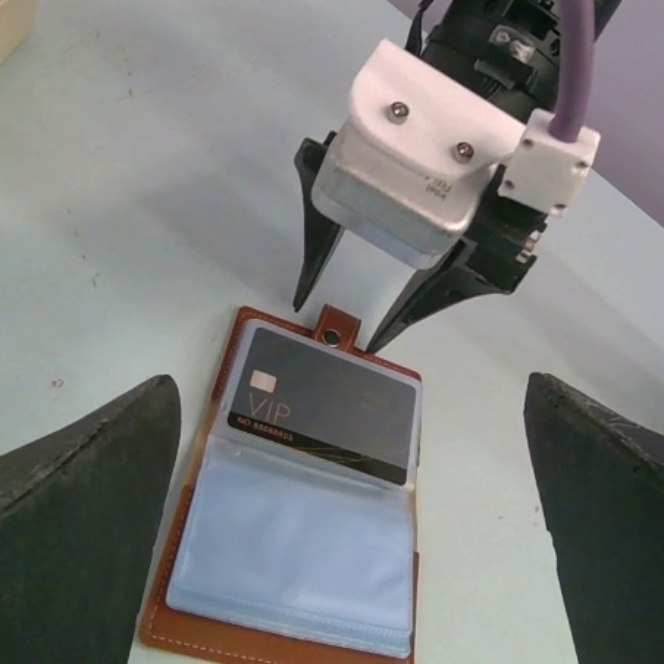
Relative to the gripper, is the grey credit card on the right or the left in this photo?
left

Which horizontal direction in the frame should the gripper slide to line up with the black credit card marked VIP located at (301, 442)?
left

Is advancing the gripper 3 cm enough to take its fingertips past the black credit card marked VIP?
no

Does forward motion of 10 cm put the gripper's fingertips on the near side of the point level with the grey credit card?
no

